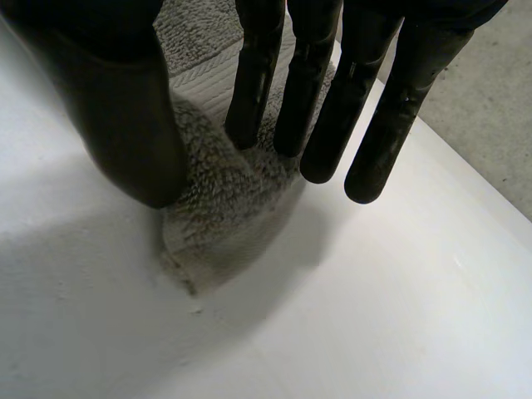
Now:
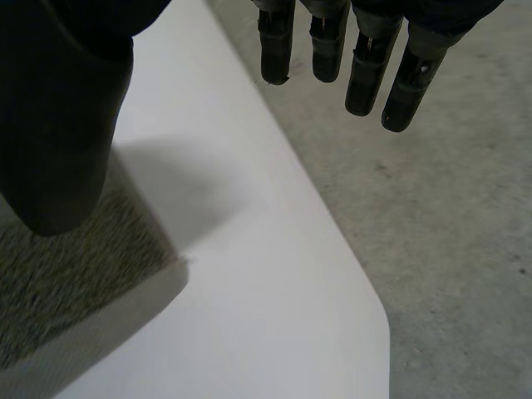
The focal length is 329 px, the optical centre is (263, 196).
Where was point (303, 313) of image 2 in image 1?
out of view
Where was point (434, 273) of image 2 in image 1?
out of view
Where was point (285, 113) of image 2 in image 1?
[440, 118]
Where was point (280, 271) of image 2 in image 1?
[504, 253]
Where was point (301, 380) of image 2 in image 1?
out of view
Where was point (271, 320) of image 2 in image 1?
[521, 295]
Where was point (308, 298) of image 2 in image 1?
out of view
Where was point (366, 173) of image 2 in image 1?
out of view
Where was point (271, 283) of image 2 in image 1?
[503, 262]
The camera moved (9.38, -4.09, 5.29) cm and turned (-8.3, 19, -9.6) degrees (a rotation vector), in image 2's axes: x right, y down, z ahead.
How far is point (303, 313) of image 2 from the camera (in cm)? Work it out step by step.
Match in image 1: out of view, so can't triangulate
Estimated depth ≈ 33.0 cm
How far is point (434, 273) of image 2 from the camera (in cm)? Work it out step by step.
Match in image 1: out of view, so can't triangulate
Estimated depth ≈ 51.7 cm
